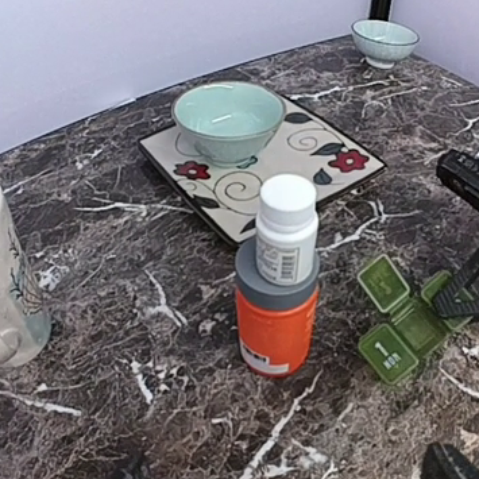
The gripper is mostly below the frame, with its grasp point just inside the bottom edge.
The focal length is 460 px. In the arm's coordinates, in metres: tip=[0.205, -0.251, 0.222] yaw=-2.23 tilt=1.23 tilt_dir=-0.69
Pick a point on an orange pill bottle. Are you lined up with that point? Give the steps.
Orange pill bottle: at (274, 313)
Going straight down, the gripper lands: below the picture
Error right in the picture ≈ 0.001 m
Error up in the picture ≈ 0.135 m
Picture right, in the arm's axes = (cos(yaw), sin(yaw)) = (cos(-2.23), sin(-2.23)) = (-0.612, -0.790)
Picture up, in the arm's axes = (-sin(yaw), cos(yaw)) = (0.790, -0.612)
Move = error right × picture right + error up × picture up = 0.001 × (-0.612, -0.790) + 0.135 × (0.790, -0.612) = (0.106, -0.083) m
New position = tip + move = (0.205, -0.251) + (0.106, -0.083) = (0.311, -0.334) m
Length of the move = √(0.106² + (-0.083)²) = 0.135 m
Lined up (within 0.02 m)? 0.135 ≥ 0.02, so no
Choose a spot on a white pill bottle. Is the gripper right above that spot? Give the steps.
White pill bottle: at (286, 220)
Going straight down, the gripper lands: below the picture
Error right in the picture ≈ 0.003 m
Error up in the picture ≈ 0.139 m
Picture right, in the arm's axes = (cos(yaw), sin(yaw)) = (cos(-2.23), sin(-2.23)) = (-0.612, -0.790)
Picture up, in the arm's axes = (-sin(yaw), cos(yaw)) = (0.790, -0.612)
Move = error right × picture right + error up × picture up = 0.003 × (-0.612, -0.790) + 0.139 × (0.790, -0.612) = (0.108, -0.087) m
New position = tip + move = (0.205, -0.251) + (0.108, -0.087) = (0.313, -0.338) m
Length of the move = √(0.108² + (-0.087)²) = 0.139 m
Lined up (within 0.02 m)? 0.139 ≥ 0.02, so no
